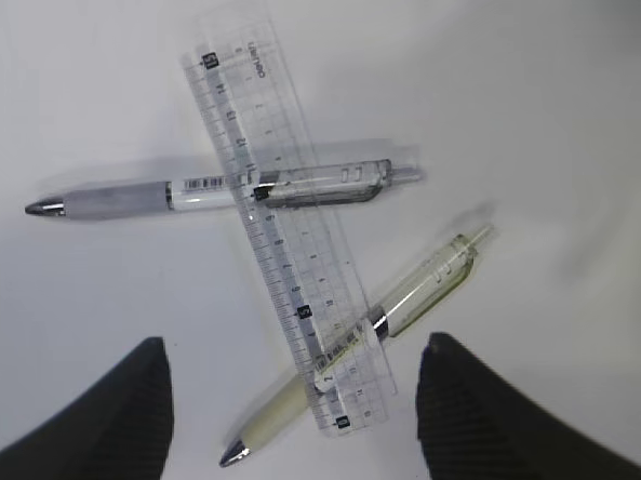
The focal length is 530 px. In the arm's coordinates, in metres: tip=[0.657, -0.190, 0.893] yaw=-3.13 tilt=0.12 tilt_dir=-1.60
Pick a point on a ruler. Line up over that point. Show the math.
Ruler: at (236, 72)
Going straight down, the gripper lands at: (286, 231)
Gap right in the image ~ -0.018 m
Gap up in the image ~ 0.060 m
Image right, in the arm's axes = (cos(yaw), sin(yaw)) = (cos(-3.13), sin(-3.13)) = (-1.000, -0.012)
Image up, in the arm's axes = (-sin(yaw), cos(yaw)) = (0.012, -1.000)
Move = gap right * image right + gap up * image up = -0.018 * (-1.000, -0.012) + 0.060 * (0.012, -1.000) = (0.019, -0.060) m
Target = tip + move = (0.657, -0.190) + (0.019, -0.060) = (0.676, -0.250) m
Distance to move = sqrt(0.019**2 + (-0.060)**2) = 0.063 m
Already lined up (within 0.02 m)? 0.063 >= 0.02, so no
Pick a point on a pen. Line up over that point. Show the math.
Pen: at (448, 267)
Going straight down, the gripper lands at: (286, 231)
Gap right in the image ~ 0.064 m
Gap up in the image ~ -0.013 m
Image right, in the arm's axes = (cos(yaw), sin(yaw)) = (cos(-3.13), sin(-3.13)) = (-1.000, -0.012)
Image up, in the arm's axes = (-sin(yaw), cos(yaw)) = (0.012, -1.000)
Move = gap right * image right + gap up * image up = 0.064 * (-1.000, -0.012) + (-0.013) * (0.012, -1.000) = (-0.064, 0.012) m
Target = tip + move = (0.657, -0.190) + (-0.064, 0.012) = (0.593, -0.178) m
Distance to move = sqrt((-0.064)**2 + 0.012**2) = 0.065 m
Already lined up (within 0.02 m)? 0.065 >= 0.02, so no
